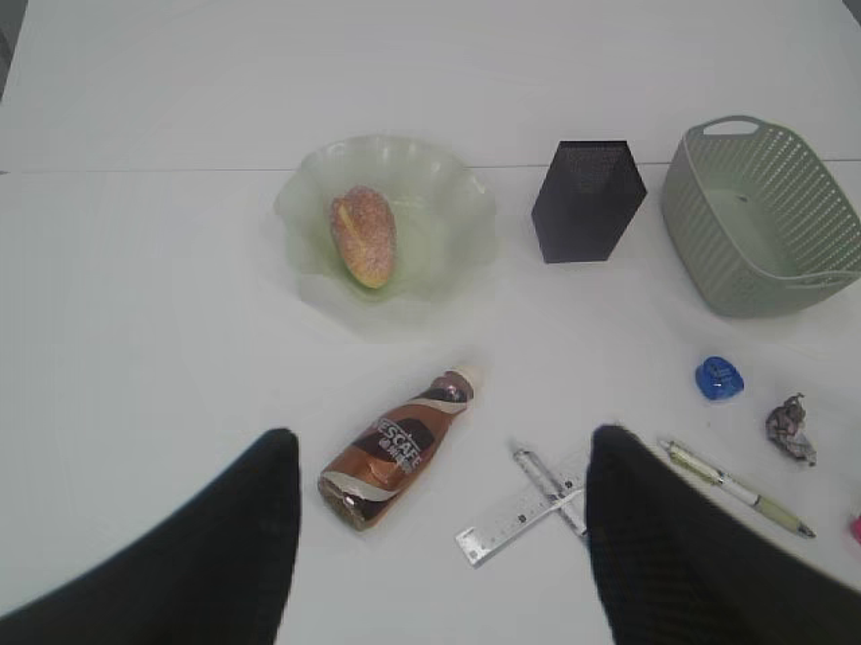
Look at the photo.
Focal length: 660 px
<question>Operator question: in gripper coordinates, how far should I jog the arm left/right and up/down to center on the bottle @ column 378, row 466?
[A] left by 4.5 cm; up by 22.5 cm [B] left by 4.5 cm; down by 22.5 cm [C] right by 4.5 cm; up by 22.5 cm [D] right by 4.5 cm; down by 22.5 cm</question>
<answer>[B] left by 4.5 cm; down by 22.5 cm</answer>
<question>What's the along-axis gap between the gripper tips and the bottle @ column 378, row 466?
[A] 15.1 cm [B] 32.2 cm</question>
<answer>[B] 32.2 cm</answer>
